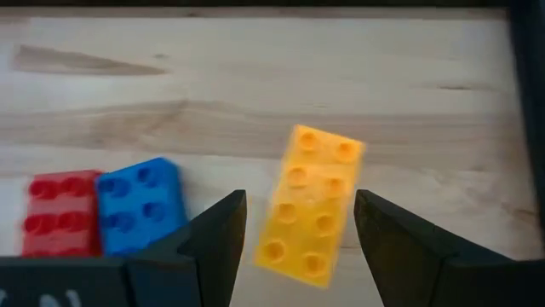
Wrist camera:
Q: Making a two-panel strip of the red block at (56, 214) and the blue block at (140, 203) arranged as they are in the photo, which panel goes on the left, the blue block at (140, 203) or the red block at (56, 214)?
A: The red block
Q: A curtain drawn across the picture starting from the right side would cover which first, the red block at (56, 214) or the blue block at (140, 203)?
A: The blue block
